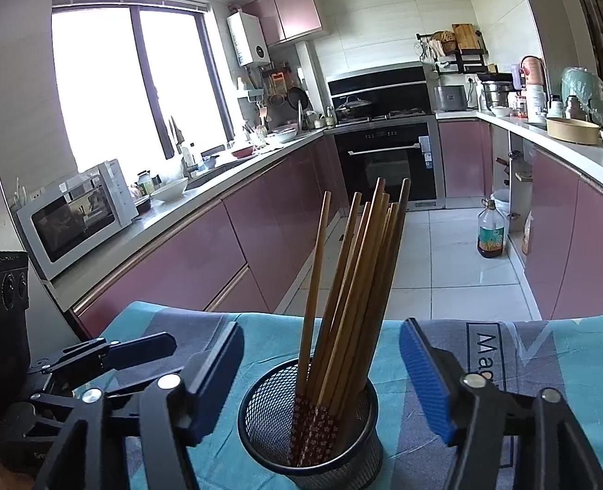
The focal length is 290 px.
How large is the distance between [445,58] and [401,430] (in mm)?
2685

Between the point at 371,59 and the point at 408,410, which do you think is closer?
the point at 408,410

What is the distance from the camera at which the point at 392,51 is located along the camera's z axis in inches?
79.66

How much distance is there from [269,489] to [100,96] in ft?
5.812

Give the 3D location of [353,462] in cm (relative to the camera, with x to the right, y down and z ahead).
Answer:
(2.7, 12.3, 12.4)

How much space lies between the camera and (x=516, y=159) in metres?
1.115

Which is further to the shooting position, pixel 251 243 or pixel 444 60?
pixel 444 60

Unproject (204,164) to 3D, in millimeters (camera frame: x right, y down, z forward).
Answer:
(-607, -500, 1652)

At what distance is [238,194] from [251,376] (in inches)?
38.85

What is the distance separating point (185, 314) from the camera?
1.403 feet

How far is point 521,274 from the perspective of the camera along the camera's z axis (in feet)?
3.713

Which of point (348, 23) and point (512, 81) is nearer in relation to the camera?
point (512, 81)

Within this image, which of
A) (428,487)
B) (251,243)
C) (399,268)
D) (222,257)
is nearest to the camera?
(428,487)

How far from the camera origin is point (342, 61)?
7.355 ft

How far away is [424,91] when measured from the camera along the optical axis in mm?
1998

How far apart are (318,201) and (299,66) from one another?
1.446 m

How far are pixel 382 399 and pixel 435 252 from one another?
5.187 ft

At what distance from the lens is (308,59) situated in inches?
89.18

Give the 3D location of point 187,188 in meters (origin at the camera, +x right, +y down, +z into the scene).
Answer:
(-0.567, -0.283, 1.318)

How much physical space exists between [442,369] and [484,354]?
0.707ft

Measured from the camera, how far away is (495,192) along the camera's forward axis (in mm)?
1519

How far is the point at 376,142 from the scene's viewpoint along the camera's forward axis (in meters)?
2.034

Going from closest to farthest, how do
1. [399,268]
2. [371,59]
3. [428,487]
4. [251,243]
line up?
[428,487] → [251,243] → [399,268] → [371,59]
